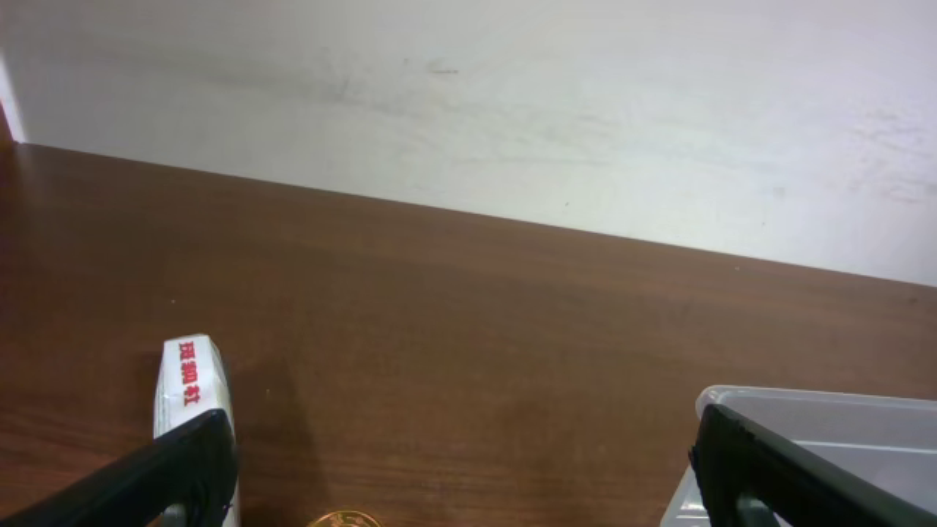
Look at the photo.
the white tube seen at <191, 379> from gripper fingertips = 22.1 cm
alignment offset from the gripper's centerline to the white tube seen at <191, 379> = 15.0 cm to the left and 9.5 cm down
